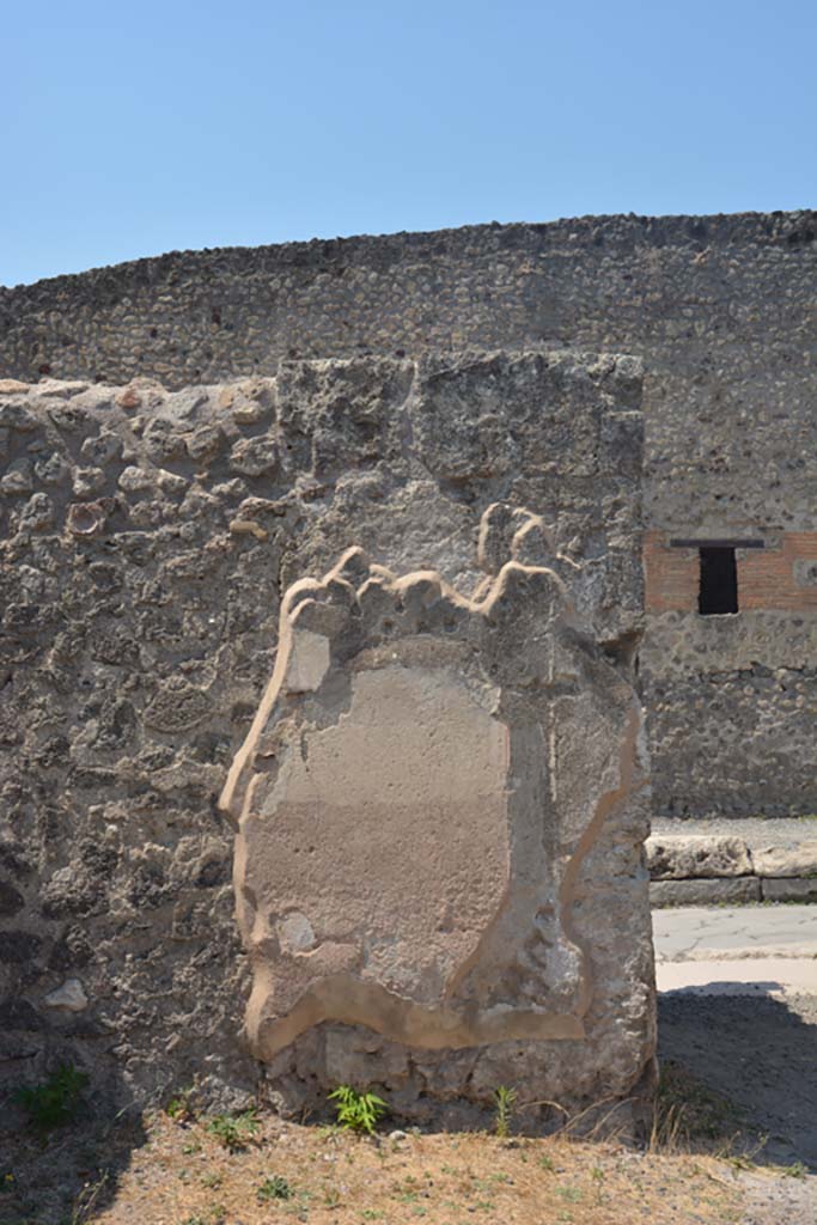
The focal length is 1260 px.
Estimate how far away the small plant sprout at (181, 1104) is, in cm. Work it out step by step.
Edges: (180, 1088), (180, 1125)
Actual span ≈ 9.8 cm
Span in the image = 1125 − 1088 = 37 px
Depth = focal length × actual span / span in the image = 1260 × 9.8 / 37 = 333.7 cm
